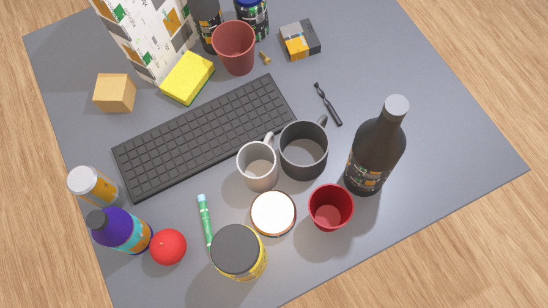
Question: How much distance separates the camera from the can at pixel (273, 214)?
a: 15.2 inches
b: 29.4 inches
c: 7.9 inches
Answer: b

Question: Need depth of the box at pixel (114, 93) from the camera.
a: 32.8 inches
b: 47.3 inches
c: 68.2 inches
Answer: a

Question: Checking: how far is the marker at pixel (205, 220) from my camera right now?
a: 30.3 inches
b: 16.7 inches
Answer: a

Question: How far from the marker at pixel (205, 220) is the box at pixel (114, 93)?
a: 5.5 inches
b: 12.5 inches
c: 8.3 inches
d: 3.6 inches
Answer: b

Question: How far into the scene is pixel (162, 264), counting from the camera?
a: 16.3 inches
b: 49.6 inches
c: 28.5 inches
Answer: c

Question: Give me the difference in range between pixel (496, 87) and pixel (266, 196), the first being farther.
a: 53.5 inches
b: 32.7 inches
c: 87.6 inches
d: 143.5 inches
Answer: b

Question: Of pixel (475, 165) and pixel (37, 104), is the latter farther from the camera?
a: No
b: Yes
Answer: b

